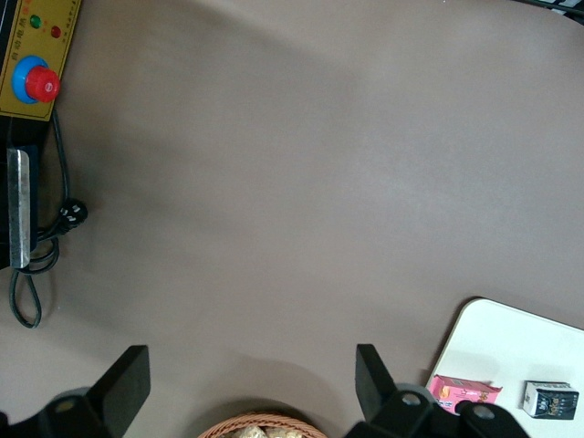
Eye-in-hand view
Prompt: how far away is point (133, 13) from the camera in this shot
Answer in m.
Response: 0.484m

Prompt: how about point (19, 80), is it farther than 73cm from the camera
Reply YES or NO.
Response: NO

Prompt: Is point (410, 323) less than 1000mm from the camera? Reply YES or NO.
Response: YES

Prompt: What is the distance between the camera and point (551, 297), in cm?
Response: 55.0cm

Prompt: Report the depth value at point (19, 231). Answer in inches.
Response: 17.8in

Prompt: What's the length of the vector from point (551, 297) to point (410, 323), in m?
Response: 0.224m

